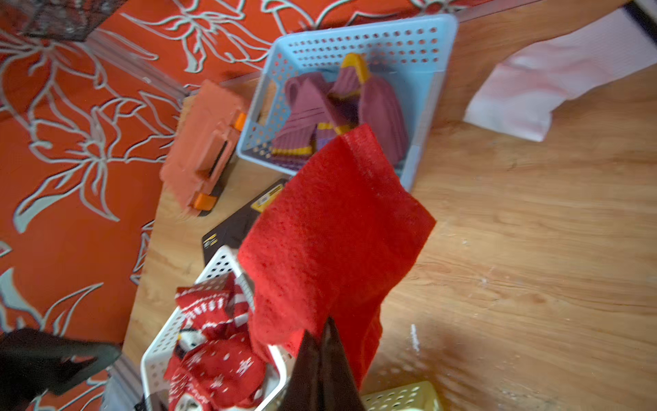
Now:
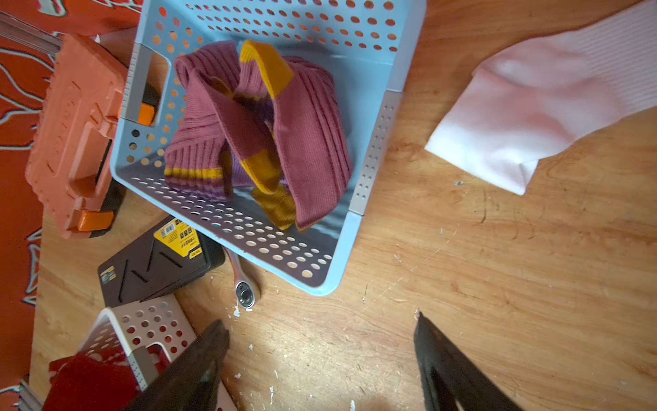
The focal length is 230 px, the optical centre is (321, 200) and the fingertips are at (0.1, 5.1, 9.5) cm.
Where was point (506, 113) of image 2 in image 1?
[520, 85]
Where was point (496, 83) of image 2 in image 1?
[511, 69]
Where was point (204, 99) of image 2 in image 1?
[309, 97]
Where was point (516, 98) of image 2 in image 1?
[527, 76]
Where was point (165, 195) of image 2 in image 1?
[275, 162]
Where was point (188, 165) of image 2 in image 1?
[288, 146]
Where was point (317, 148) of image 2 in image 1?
[385, 121]
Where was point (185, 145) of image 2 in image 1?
[289, 131]
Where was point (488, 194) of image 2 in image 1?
[516, 147]
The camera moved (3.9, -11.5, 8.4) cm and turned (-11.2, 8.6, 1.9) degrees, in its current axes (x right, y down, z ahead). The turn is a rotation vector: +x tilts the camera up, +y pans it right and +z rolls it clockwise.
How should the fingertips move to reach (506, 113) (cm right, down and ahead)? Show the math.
Same point in image 1: (520, 85)
Lens distortion: small, but non-square pixels can throw off triangulation
Estimated depth ≈ 17.1 cm
Right of the camera ≈ 13.8 cm
Down from the camera ≈ -6.0 cm
From the fingertips = (right, down, depth) − fingertips = (13.8, -6.0, 17.1) − (0.1, 5.1, 9.5) = (13.7, -11.1, 7.6) cm
Between the fingers? no
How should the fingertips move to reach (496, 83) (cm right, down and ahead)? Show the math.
Same point in image 1: (511, 69)
Lens distortion: small, but non-square pixels can throw off triangulation
Estimated depth ≈ 17.9 cm
Right of the camera ≈ 13.7 cm
Down from the camera ≈ -8.5 cm
From the fingertips = (right, down, depth) − fingertips = (13.7, -8.5, 17.9) − (0.1, 5.1, 9.5) = (13.6, -13.6, 8.4) cm
Between the fingers? no
